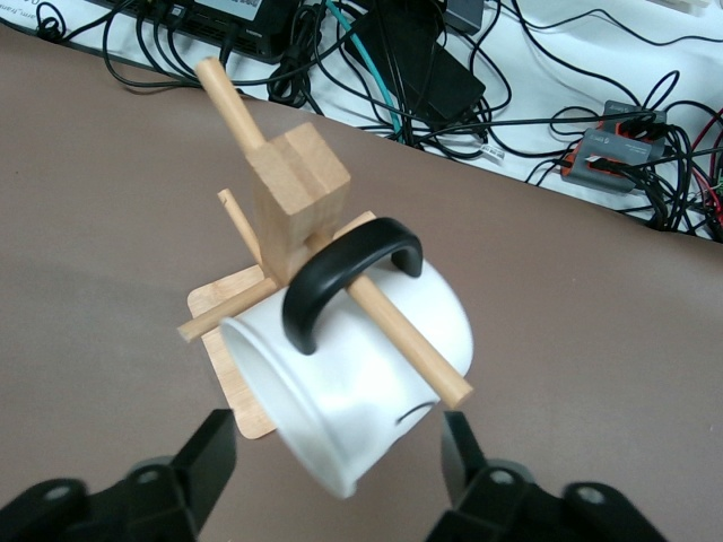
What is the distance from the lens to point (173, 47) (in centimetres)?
51.0

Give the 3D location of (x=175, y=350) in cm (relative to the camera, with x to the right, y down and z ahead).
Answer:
(-19.2, 7.6, 44.1)

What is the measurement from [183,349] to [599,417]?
1.518 feet

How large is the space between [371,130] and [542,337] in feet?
1.089

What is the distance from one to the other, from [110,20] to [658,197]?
2.247ft

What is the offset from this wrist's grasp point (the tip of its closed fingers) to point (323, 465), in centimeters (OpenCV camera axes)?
(-0.6, 1.4, 1.0)

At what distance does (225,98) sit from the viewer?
0.540 ft

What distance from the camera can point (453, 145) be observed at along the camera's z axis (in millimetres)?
578

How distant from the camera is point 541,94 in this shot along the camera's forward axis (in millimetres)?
632

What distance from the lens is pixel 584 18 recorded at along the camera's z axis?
688mm

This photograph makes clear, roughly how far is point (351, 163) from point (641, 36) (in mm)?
546

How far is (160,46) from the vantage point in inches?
21.25

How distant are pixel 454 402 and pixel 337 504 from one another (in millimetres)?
352

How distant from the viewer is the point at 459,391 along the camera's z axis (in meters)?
0.130

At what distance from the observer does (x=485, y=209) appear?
547 millimetres

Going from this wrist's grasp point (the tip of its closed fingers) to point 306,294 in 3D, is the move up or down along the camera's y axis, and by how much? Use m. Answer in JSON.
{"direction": "up", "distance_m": 0.056}

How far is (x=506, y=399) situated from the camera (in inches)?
19.05

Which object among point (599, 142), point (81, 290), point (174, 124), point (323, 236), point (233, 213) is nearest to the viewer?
point (323, 236)

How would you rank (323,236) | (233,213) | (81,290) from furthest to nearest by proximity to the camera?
(81,290) > (233,213) > (323,236)

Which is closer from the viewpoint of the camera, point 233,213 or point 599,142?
point 233,213

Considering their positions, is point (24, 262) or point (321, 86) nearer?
point (24, 262)

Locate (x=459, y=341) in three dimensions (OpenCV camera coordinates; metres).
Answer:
(0.040, 0.028, 0.185)

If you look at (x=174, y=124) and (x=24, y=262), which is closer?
(x=24, y=262)

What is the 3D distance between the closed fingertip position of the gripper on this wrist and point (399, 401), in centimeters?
2.8

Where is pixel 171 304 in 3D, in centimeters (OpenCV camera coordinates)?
(-20.1, 3.0, 45.3)

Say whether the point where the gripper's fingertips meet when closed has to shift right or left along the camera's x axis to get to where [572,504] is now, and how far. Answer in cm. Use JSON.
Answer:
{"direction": "right", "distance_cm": 5.9}

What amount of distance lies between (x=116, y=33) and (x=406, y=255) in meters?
0.569
